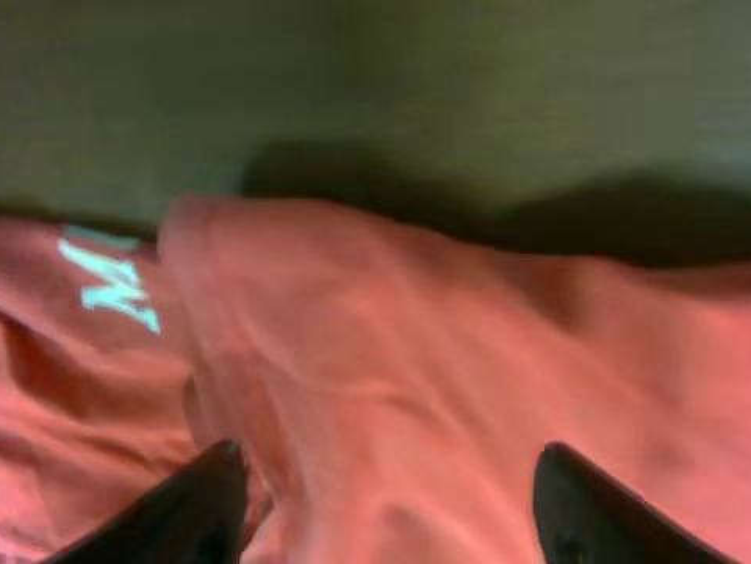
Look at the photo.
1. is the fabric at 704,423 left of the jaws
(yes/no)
No
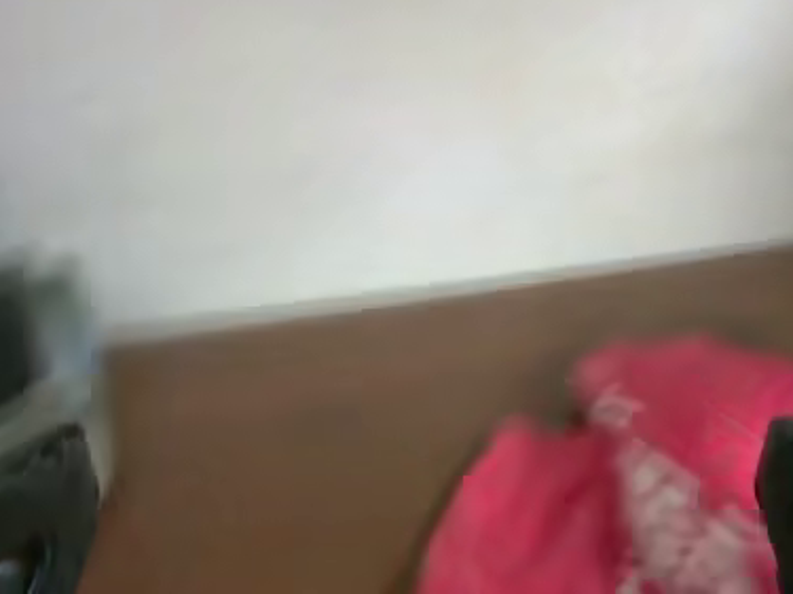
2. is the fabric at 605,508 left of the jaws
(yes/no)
No
